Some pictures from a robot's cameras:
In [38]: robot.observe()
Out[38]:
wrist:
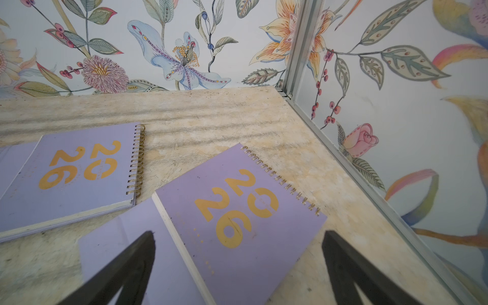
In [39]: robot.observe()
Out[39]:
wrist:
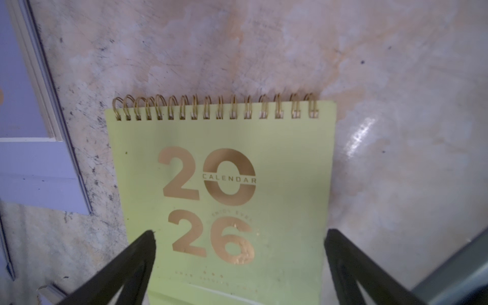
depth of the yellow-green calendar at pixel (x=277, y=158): 3.8 inches
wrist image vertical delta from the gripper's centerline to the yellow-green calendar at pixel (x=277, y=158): up 1.5 inches
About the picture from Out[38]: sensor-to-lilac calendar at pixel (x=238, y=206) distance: 7.9 inches
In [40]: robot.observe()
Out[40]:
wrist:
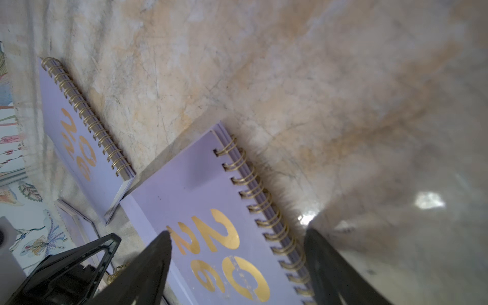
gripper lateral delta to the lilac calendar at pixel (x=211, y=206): left 0.7 inches
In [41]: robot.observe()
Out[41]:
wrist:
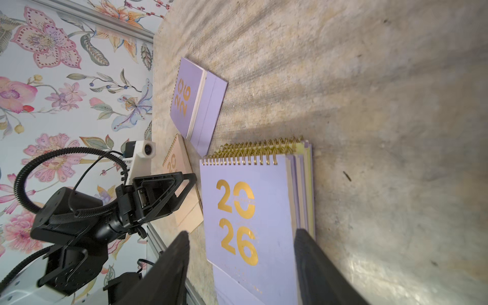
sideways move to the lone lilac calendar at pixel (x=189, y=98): left 4.4 inches
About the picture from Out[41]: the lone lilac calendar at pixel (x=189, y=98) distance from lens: 15.1 inches
